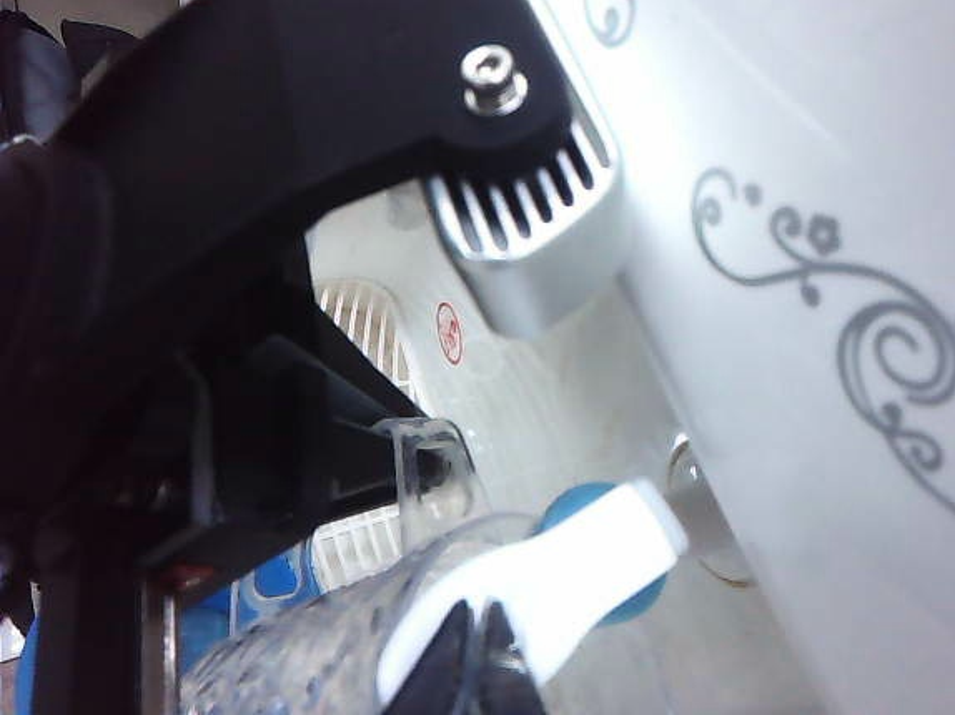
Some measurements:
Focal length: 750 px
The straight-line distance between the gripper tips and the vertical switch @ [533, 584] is 13 millimetres.
